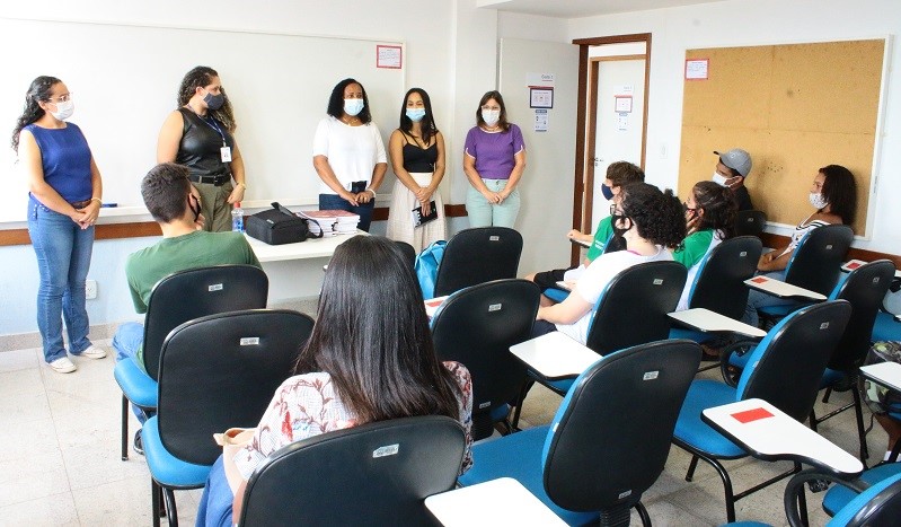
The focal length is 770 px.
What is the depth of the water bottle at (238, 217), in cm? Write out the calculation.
Endpoints: (237, 203), (238, 232)
Real size ~ 16.7 cm
Size in pixels = sqrt((238 - 237)**2 + (232 - 203)**2) = 29 px
Distance from the camera = focal length * real size / size in pixels = 770 * 16.7 / 29 = 443.4 cm
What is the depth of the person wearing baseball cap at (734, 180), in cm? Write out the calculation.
Endpoints: (737, 148), (739, 211)
Real size ~ 40.7 cm
Size in pixels = sqrt((739 - 737)**2 + (211 - 148)**2) = 63 px
Distance from the camera = focal length * real size / size in pixels = 770 * 40.7 / 63 = 497.4 cm
